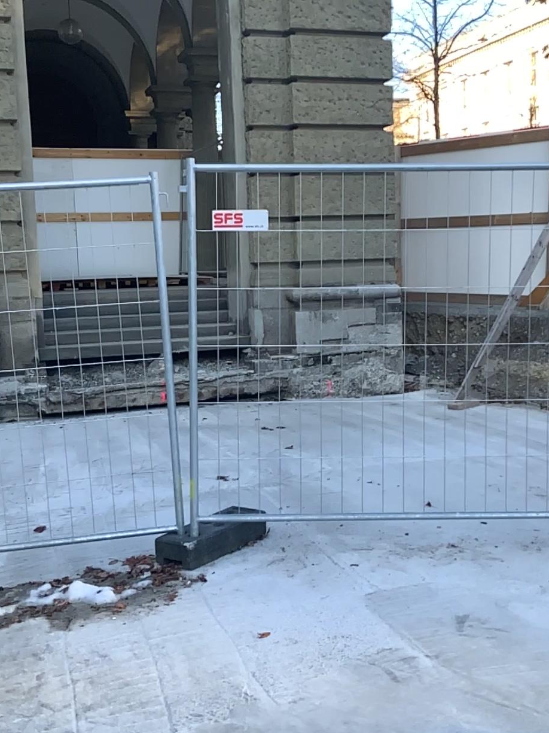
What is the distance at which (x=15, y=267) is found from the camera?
4.74 metres

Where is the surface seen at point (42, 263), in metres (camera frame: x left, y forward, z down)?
(1.15, 4.76, -0.51)

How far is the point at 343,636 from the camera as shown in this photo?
12.5 ft

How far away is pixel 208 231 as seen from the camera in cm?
478

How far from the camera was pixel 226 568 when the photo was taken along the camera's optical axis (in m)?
4.74

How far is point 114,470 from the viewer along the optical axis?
16.4ft

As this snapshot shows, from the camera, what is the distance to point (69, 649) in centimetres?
390

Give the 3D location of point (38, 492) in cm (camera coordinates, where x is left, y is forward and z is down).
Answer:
(122, 499, 65)

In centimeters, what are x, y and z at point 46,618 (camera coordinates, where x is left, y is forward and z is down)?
(100, 426, 110)

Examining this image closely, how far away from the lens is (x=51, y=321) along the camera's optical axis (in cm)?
476

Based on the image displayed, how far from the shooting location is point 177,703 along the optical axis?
3.36m

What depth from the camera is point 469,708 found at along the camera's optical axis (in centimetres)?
316
